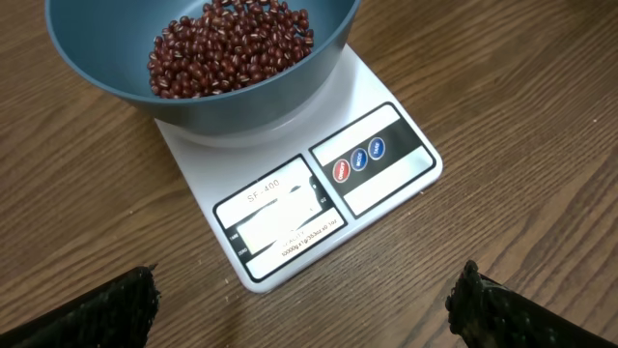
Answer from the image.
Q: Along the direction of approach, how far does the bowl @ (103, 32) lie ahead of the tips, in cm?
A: 13.6cm
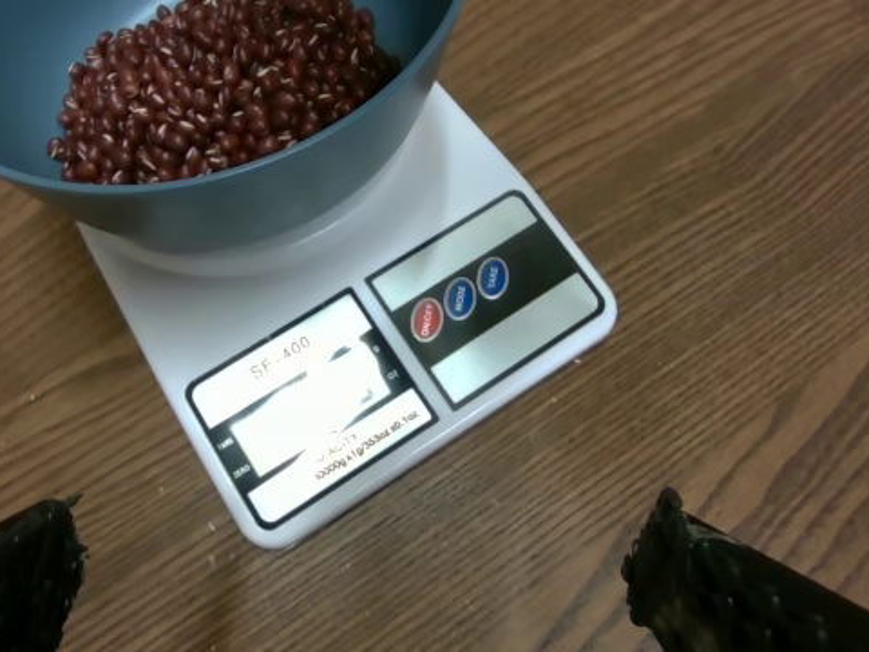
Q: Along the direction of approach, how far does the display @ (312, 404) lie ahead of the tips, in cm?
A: 9.6cm
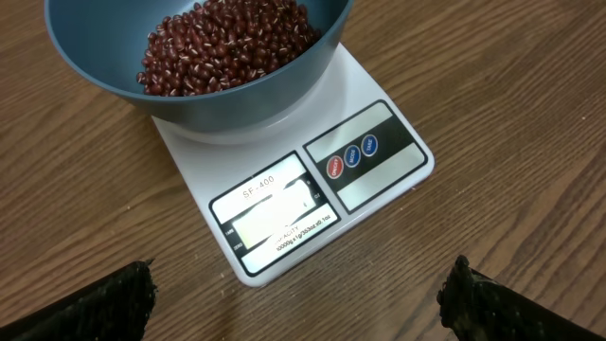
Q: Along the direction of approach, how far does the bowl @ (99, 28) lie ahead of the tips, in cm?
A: 13.6cm
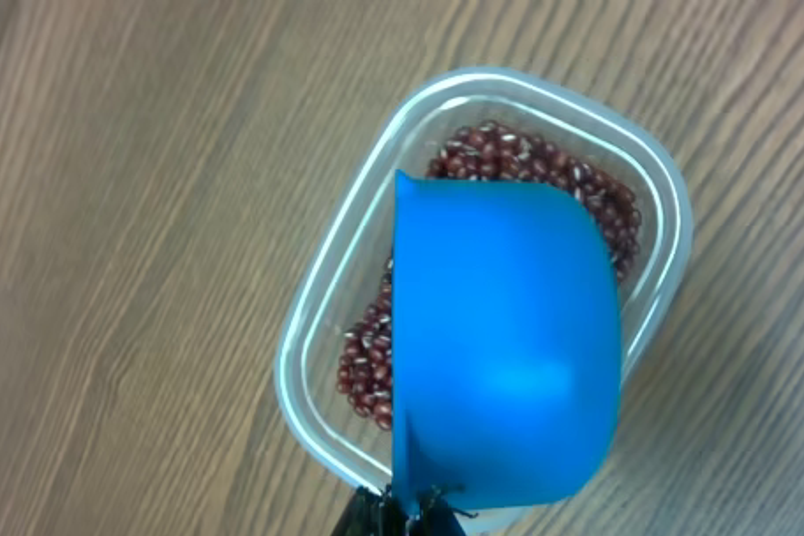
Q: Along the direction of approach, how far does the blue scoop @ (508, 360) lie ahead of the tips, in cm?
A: 1.8cm
